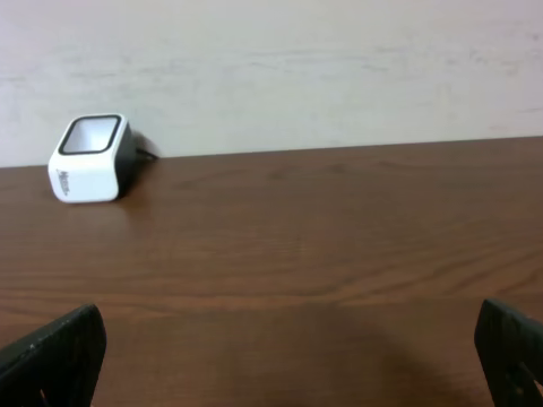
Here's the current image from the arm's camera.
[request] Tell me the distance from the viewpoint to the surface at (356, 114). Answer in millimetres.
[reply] The depth is 555 mm.
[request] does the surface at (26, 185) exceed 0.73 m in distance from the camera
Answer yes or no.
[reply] no
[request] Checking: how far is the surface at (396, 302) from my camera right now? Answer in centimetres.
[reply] Maybe 30.4 cm.
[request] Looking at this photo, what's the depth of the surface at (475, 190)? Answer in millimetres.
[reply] Somewhere near 444 mm.
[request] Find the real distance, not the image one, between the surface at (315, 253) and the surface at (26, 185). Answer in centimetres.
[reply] It comes to 44.6 cm.
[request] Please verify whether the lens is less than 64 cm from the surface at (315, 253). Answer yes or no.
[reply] yes
